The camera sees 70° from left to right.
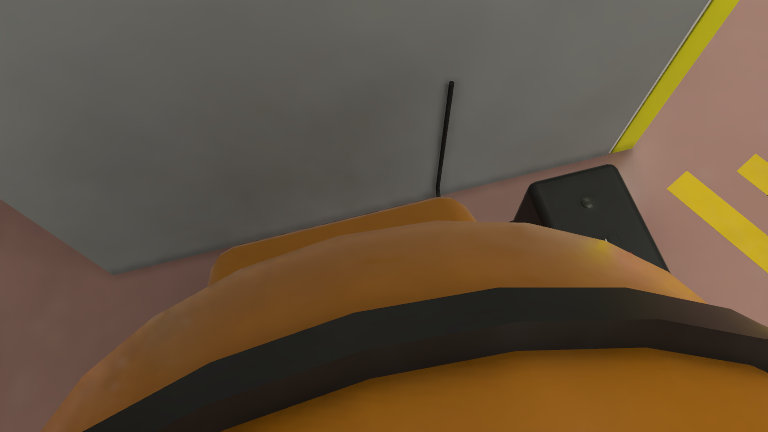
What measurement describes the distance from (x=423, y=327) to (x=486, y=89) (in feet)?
2.927

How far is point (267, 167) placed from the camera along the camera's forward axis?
105.4 cm

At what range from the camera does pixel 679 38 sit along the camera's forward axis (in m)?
1.019

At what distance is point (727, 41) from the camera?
1.547m

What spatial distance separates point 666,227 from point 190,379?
135.4 cm

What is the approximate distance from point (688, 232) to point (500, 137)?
21.10 inches

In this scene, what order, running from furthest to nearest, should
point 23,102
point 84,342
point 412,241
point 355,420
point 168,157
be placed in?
point 84,342
point 168,157
point 23,102
point 412,241
point 355,420

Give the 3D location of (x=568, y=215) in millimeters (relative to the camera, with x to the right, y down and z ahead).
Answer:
(185, -1, 546)

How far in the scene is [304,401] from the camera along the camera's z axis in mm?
173

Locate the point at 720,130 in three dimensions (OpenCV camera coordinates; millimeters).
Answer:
(879, -223, 1423)

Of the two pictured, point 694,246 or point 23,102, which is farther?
point 694,246

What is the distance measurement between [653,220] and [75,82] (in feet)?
4.052

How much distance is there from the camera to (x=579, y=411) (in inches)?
6.20

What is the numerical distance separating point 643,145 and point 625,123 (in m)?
0.180

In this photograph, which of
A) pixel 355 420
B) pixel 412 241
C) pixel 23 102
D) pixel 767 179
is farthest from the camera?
pixel 767 179

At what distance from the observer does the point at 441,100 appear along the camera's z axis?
3.289 feet

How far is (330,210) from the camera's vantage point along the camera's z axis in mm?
1285

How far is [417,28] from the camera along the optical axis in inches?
32.33

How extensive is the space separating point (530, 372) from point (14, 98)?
823 mm

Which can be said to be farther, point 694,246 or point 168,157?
point 694,246

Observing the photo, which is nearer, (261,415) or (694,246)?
(261,415)

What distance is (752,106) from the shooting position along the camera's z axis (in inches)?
57.17

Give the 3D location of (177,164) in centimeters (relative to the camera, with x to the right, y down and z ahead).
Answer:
(-36.8, -9.2, 97.2)
